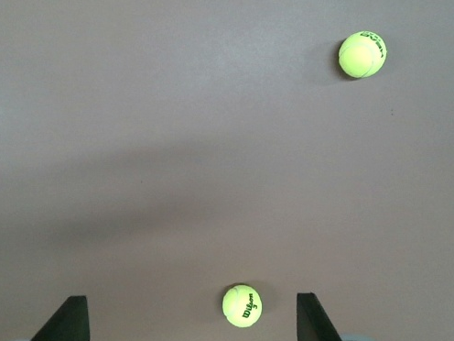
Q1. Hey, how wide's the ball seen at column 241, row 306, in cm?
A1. I'd put it at 6.9 cm.

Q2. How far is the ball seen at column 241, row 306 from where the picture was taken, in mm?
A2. About 589 mm from the camera.

